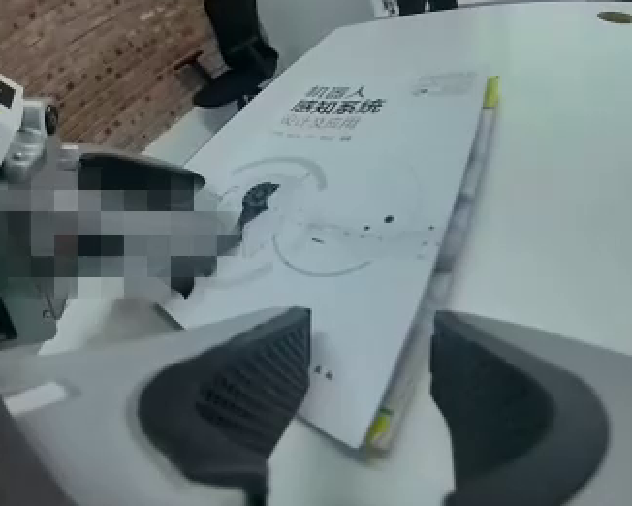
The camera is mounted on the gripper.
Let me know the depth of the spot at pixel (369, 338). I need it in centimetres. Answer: 12.5cm.
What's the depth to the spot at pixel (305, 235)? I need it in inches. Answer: 6.7in.
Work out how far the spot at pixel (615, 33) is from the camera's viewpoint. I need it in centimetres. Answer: 15.8cm.
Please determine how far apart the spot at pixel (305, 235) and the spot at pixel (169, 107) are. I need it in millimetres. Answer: 2142mm.
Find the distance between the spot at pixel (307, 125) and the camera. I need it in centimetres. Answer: 25.2cm.
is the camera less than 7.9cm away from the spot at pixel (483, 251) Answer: No.
